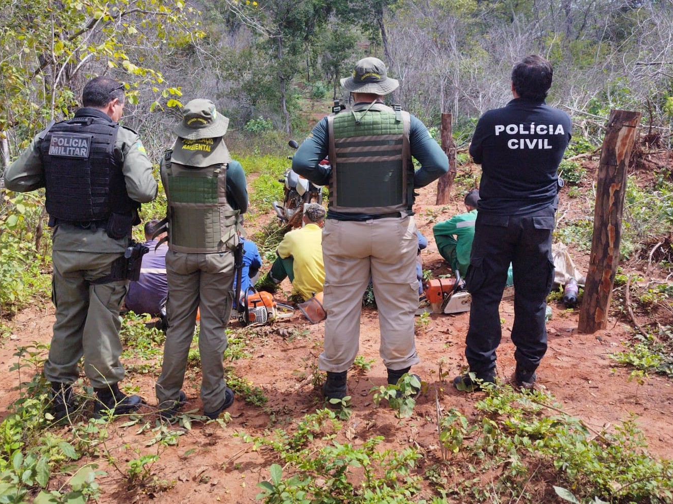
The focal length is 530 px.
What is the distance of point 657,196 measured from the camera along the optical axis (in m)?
6.95

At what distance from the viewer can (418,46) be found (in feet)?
60.6

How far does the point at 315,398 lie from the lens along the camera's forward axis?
343cm

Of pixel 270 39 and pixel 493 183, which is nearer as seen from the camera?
pixel 493 183

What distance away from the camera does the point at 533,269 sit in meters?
3.15

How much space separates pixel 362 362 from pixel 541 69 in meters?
2.20

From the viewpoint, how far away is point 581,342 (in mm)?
4206

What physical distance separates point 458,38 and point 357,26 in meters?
4.96

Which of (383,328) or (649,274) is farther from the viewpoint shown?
(649,274)

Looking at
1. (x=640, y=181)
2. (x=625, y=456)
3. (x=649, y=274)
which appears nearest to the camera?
(x=625, y=456)

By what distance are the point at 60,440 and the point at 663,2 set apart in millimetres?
20093

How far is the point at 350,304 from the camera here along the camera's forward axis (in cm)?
323

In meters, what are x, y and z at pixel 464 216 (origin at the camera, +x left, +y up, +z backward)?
(-1.31, 0.36, -5.48)

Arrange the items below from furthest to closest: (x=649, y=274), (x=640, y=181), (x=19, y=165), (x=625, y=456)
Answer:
1. (x=640, y=181)
2. (x=649, y=274)
3. (x=19, y=165)
4. (x=625, y=456)

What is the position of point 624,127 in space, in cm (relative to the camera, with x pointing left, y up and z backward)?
(-210, 91, -393)

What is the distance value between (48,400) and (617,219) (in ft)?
13.6

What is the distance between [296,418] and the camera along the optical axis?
3219mm

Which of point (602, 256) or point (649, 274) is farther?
point (649, 274)

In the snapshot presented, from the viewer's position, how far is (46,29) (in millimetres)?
5003

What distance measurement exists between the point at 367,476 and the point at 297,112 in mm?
20585

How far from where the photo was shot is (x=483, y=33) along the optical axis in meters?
21.0

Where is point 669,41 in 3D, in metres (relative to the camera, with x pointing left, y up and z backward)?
(-6.93, 4.40, -11.20)

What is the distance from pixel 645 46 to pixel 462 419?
13.7 m
